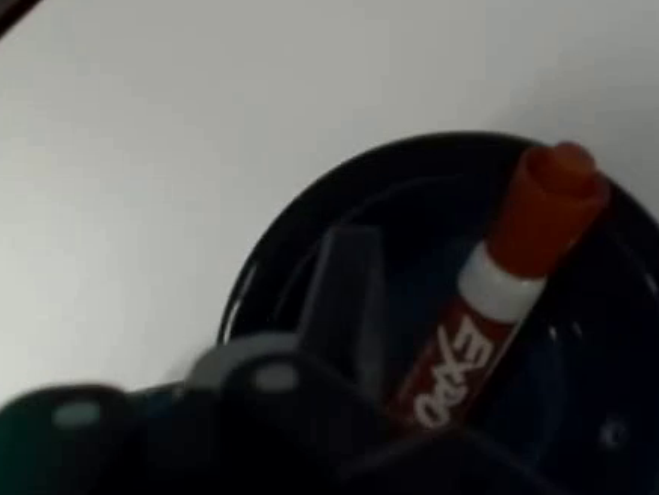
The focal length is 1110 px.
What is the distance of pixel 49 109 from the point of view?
0.310 metres

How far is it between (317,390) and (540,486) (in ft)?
0.101

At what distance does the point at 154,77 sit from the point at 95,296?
0.202 feet

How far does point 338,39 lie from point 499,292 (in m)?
0.121

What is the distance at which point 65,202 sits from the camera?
30.9cm

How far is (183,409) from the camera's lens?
0.402 feet

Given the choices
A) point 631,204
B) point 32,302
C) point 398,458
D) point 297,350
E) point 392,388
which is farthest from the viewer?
point 32,302

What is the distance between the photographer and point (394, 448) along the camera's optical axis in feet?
0.325

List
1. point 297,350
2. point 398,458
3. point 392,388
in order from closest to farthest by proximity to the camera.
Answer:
point 398,458, point 297,350, point 392,388

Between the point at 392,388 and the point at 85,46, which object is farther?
the point at 85,46

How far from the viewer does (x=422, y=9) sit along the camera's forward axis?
32.1cm

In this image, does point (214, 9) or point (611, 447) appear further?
point (214, 9)

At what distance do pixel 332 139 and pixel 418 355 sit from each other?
0.090 m

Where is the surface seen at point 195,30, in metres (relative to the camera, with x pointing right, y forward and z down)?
(-0.037, 0.315, -0.061)

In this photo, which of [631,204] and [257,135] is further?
[257,135]

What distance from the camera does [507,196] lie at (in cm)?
21.5

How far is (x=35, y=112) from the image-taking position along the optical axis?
12.20 inches

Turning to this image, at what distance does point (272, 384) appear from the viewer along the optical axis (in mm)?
116

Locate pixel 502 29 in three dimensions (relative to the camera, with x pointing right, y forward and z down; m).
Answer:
(0.052, 0.322, -0.065)

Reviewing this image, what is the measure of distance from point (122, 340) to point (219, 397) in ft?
0.640

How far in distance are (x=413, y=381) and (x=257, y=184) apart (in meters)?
0.091

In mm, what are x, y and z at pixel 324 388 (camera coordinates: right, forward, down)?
(0, 117, 14)

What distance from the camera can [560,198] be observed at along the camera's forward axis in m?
0.206
